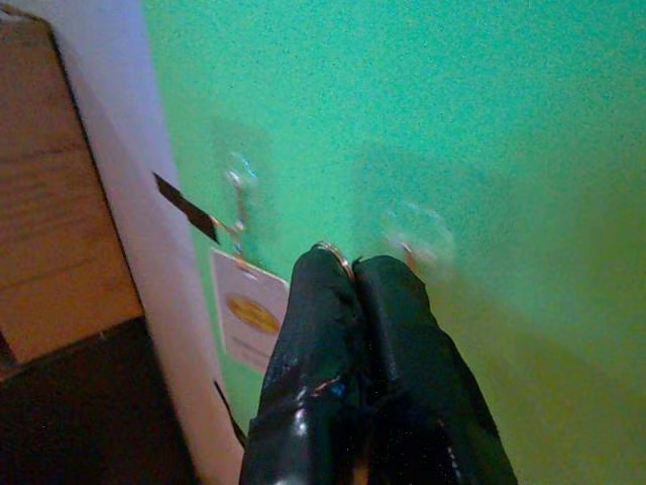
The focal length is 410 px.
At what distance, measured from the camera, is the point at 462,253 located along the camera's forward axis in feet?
0.370

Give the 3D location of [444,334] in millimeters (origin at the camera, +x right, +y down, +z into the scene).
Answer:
(21, 17, 72)

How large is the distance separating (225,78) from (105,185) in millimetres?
406

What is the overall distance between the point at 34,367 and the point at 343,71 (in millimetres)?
619

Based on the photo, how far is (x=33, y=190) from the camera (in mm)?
481

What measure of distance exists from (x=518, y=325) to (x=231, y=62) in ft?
0.485

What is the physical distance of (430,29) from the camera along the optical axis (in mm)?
98

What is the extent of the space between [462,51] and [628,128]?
1.49 inches

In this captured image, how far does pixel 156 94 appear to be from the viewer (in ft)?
0.856

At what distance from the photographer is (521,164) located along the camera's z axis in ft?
0.304

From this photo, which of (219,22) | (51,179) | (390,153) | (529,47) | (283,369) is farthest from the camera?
(51,179)

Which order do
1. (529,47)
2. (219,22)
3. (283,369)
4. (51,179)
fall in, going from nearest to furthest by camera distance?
(283,369) < (529,47) < (219,22) < (51,179)

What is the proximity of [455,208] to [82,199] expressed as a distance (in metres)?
0.528

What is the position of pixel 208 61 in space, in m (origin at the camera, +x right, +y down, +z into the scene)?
(-0.053, -0.082, 0.188)

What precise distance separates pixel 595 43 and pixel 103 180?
548mm

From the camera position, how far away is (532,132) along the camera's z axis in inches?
3.48

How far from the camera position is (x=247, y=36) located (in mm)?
157

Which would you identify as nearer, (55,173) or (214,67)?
(214,67)

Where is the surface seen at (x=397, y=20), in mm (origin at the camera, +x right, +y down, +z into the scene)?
(19, -55, 104)

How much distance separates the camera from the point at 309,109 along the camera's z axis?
14.2cm

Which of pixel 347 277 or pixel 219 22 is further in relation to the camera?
pixel 219 22

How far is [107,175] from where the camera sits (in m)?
0.481

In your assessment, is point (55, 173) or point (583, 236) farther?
point (55, 173)
